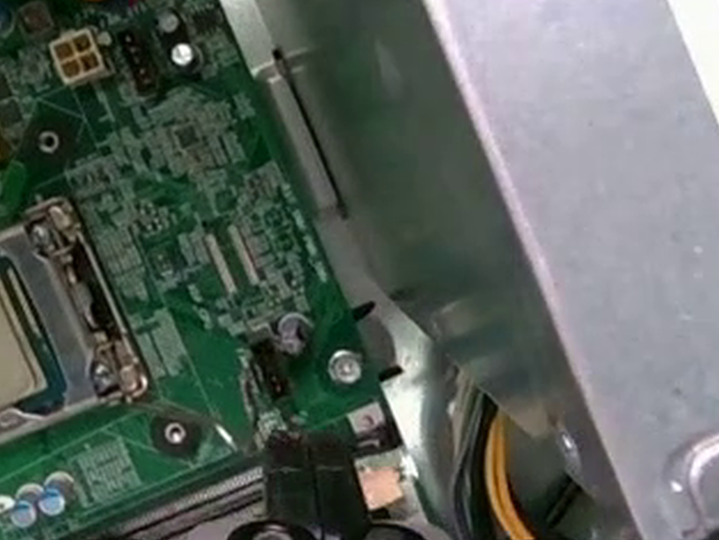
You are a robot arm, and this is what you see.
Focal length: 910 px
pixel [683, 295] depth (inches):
3
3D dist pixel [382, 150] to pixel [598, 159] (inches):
2
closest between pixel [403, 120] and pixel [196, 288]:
pixel [403, 120]
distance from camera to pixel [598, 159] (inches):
3
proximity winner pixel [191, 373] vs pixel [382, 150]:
pixel [382, 150]
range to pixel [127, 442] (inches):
9
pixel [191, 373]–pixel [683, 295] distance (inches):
6
